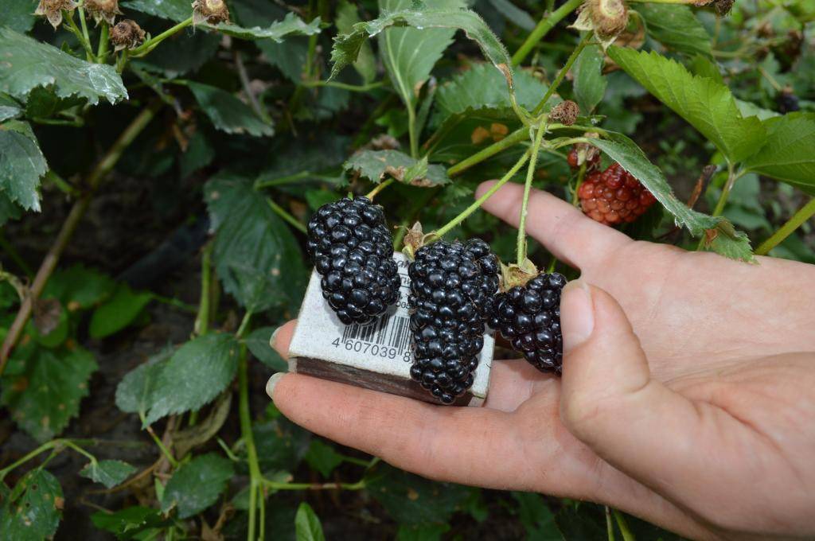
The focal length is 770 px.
the ripe blackberry at (450, 313) breadth	1.7 centimeters
the ripe blackberry at (450, 313) length	3.8 centimeters
the green stem at (527, 192) len	3.8 centimeters
